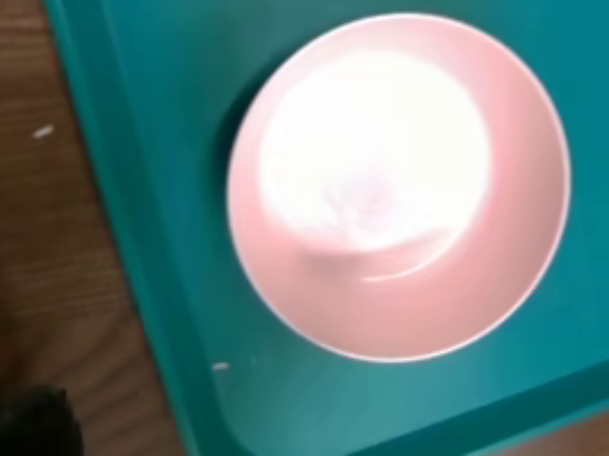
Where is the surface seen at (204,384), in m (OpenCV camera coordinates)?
(-0.037, 0.060, 0.303)

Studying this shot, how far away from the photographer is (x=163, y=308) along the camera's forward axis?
0.288 m

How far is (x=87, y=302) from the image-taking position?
29.7 cm

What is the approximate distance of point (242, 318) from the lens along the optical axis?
0.304 metres

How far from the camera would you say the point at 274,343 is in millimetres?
308

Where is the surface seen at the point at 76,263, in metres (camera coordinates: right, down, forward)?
(-0.082, 0.012, 0.293)

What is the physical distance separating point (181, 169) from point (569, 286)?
0.565ft

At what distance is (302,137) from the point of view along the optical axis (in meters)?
0.288

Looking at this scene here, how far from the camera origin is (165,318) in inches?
11.36

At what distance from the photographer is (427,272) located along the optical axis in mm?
299

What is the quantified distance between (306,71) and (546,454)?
0.210 m

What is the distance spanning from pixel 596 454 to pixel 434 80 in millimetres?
197

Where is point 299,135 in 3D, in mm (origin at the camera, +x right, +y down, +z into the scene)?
(-1, -36, 287)

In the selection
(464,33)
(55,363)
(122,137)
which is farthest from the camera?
(55,363)

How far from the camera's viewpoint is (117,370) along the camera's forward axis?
0.304m

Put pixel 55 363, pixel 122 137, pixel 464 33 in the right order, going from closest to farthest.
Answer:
pixel 464 33 < pixel 122 137 < pixel 55 363

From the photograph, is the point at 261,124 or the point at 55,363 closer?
the point at 261,124

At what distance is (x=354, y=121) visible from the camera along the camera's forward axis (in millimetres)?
289

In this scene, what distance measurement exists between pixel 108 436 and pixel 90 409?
0.52 inches

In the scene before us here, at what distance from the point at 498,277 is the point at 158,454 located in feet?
0.497

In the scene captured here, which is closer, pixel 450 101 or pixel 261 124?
pixel 261 124

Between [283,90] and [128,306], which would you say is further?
[128,306]

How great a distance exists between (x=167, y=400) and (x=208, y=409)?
2.0 centimetres
